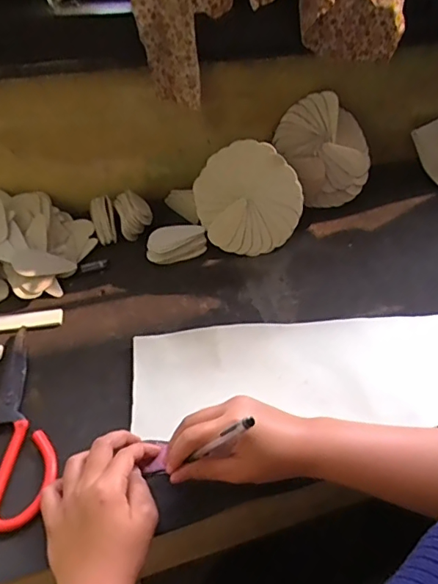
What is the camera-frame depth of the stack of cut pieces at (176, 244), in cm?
61.1
